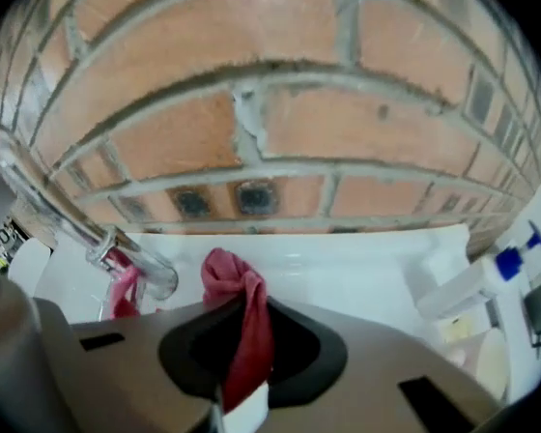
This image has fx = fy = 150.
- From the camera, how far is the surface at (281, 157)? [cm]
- The depth is 10.1 centimeters.
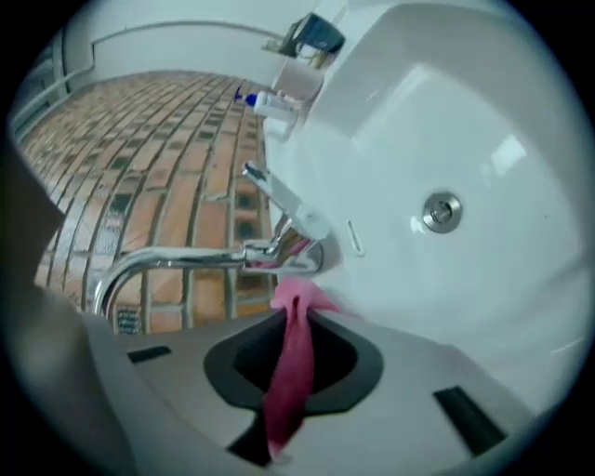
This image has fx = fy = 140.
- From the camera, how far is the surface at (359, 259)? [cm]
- The depth is 16.2 centimeters.
